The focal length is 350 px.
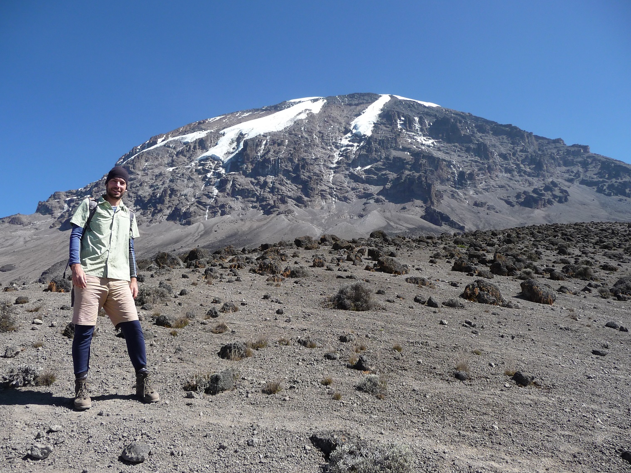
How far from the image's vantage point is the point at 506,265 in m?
16.5

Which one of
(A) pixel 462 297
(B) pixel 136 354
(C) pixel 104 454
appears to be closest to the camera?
(C) pixel 104 454

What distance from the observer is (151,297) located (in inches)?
331

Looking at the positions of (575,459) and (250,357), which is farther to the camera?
(250,357)

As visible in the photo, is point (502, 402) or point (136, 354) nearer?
point (136, 354)

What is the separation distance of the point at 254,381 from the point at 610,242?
110 ft

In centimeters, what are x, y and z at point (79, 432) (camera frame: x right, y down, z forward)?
(-206, 172, 312)

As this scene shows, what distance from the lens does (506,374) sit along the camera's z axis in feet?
17.4

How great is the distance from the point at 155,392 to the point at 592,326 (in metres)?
9.99

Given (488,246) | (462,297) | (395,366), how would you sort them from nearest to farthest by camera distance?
(395,366)
(462,297)
(488,246)

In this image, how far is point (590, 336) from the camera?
7.91 meters

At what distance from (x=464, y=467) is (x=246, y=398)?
236 centimetres

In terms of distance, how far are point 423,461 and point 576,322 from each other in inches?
328

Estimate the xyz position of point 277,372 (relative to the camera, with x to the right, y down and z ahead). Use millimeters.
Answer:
(-528, 1888, 4916)

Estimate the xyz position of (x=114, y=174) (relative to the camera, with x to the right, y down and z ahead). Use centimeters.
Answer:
(-218, -67, 386)

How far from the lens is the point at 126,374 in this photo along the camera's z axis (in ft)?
14.7

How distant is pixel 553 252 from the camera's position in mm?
23583

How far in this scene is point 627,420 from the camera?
13.7 feet

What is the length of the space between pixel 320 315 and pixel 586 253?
2277 cm

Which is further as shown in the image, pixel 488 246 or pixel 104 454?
pixel 488 246

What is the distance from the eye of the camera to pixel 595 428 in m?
3.92

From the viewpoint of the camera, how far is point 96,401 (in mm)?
3672

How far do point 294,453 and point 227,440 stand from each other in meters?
0.62
